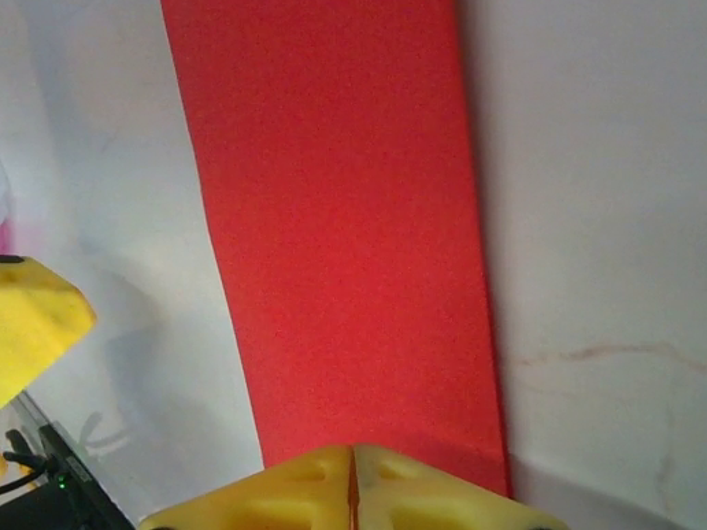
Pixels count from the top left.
In this picture, how far from the camera is the point at (639, 275)?
7.5 centimetres
Work out how far the point at (362, 407) is from the camera's viewpoint.
13.0 centimetres
Compare the depth of the point at (618, 186) and the point at (119, 289). Which is farther?
The point at (119, 289)
Which is farther out, the point at (413, 521) or the point at (421, 455)?
The point at (421, 455)
Less than 9.9 centimetres from the camera: is that where the point at (147, 195) is?
No
Estimate the distance that separates the point at (147, 195) and the point at (421, 455).
13.0 centimetres
How long would a straight line from the point at (119, 289) to the point at (413, 521) be?
20.3 centimetres
